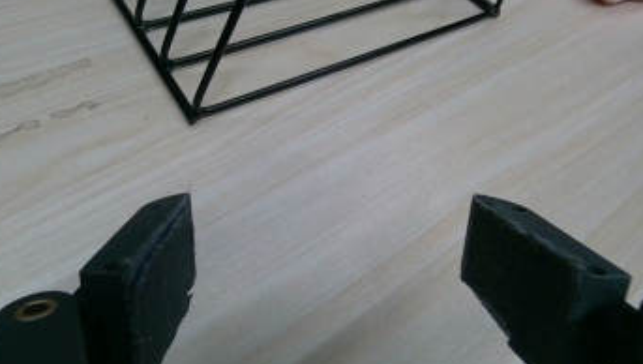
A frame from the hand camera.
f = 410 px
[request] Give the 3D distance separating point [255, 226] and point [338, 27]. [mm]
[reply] 128 millimeters.
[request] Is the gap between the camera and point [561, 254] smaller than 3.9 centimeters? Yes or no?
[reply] No.
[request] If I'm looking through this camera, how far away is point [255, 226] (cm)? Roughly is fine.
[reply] 15 centimeters.
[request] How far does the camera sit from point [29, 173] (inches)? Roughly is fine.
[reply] 6 inches.
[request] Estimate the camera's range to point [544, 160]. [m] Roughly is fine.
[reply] 0.19 meters.
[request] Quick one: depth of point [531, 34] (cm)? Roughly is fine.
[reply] 25 centimeters.
